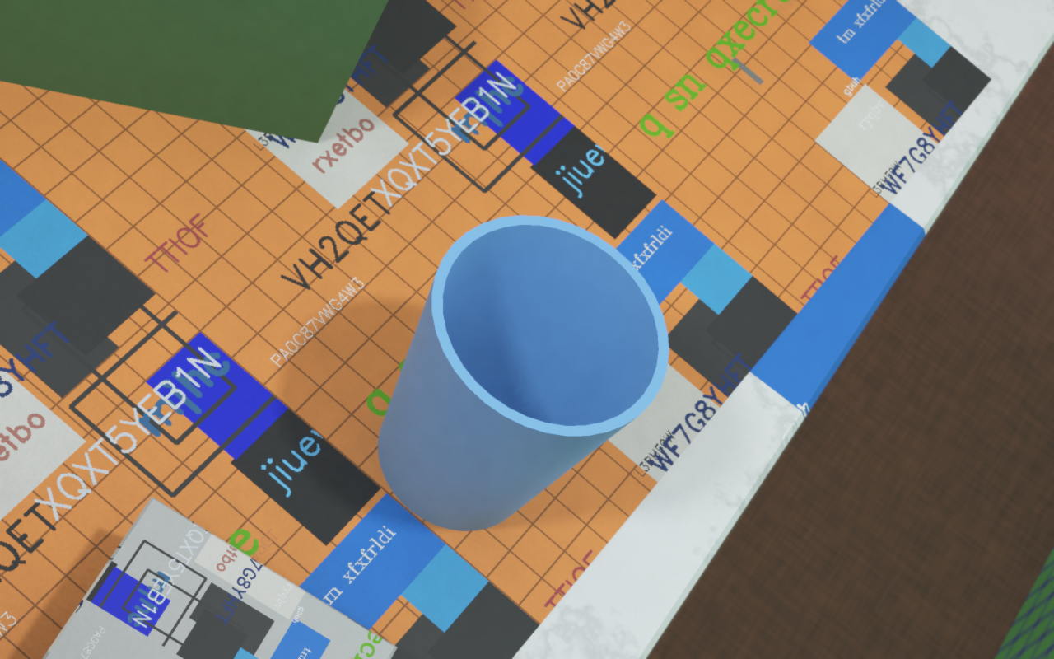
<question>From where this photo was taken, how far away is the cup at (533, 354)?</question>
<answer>0.660m.</answer>
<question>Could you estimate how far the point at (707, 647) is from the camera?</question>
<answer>1.731m.</answer>
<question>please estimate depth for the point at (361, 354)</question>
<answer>0.677m.</answer>
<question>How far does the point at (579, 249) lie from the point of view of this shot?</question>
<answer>0.628m.</answer>
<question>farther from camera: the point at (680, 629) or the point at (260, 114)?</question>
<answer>The point at (680, 629).</answer>
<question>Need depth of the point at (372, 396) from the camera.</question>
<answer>0.671m.</answer>
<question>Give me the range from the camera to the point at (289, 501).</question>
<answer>0.644m.</answer>
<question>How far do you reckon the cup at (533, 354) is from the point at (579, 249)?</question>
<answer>0.045m.</answer>
